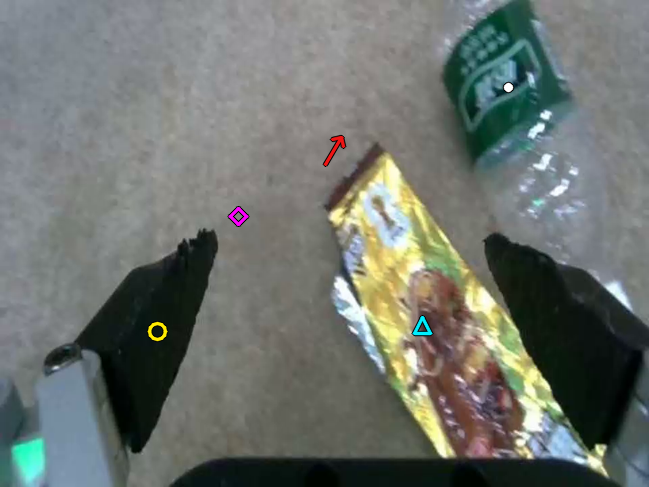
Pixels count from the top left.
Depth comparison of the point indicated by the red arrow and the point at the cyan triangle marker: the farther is the point indicated by the red arrow.
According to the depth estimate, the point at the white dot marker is 186 mm from the camera.
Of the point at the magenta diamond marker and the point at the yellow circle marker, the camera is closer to the point at the yellow circle marker.
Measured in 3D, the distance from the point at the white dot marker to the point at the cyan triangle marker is 113 mm.
